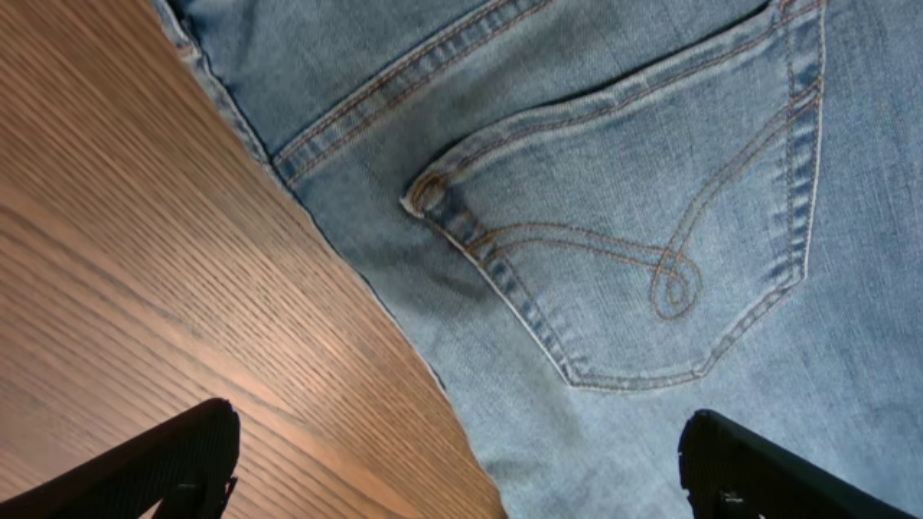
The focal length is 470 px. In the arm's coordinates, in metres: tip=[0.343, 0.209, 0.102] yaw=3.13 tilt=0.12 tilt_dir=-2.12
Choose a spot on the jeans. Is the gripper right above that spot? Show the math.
Jeans: pixel (603, 179)
Going straight down, the gripper lands at: (445, 252)
Gap right in the image ≈ 0.064 m
Gap up in the image ≈ 0.031 m
Image right, in the arm's axes = (cos(yaw), sin(yaw)) = (cos(3.13), sin(3.13)) = (-1.000, 0.012)
Image up, in the arm's axes = (-sin(yaw), cos(yaw)) = (-0.012, -1.000)
Move = gap right × image right + gap up × image up = 0.064 × (-1.000, 0.012) + 0.031 × (-0.012, -1.000) = (-0.064, -0.030) m
Target = tip + move = (0.343, 0.209) + (-0.064, -0.030) = (0.279, 0.179) m
Length of the move = √((-0.064)² + (-0.030)²) = 0.071 m
Lined up (within 0.02 m)? 0.071 ≥ 0.02, so no
